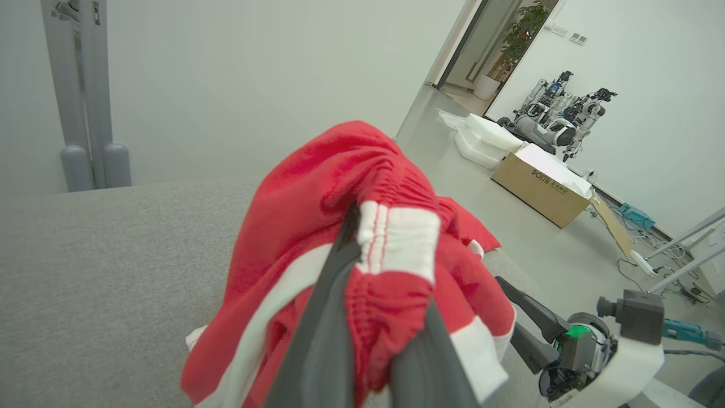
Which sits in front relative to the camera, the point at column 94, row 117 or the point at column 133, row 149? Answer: point at column 94, row 117
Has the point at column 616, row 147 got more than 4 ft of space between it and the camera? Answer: Yes
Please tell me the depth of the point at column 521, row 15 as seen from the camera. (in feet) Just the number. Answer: 11.8
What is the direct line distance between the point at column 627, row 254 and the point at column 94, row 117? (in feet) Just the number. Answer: 8.7
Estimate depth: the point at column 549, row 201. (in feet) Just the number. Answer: 6.1
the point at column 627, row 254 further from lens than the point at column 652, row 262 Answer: No
